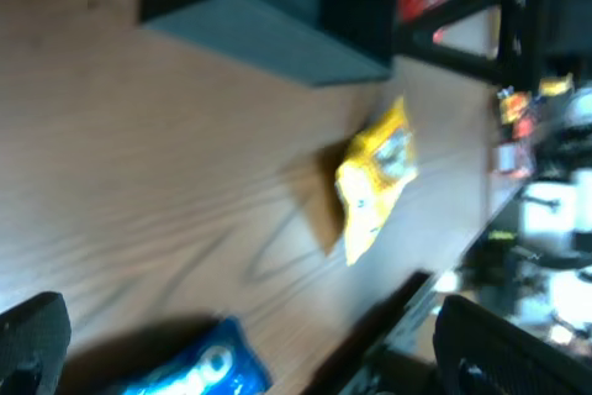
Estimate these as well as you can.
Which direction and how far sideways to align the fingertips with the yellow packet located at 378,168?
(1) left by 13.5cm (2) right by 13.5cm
2
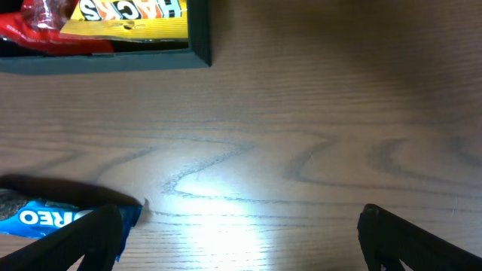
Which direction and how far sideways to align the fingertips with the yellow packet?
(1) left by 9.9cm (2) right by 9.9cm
1
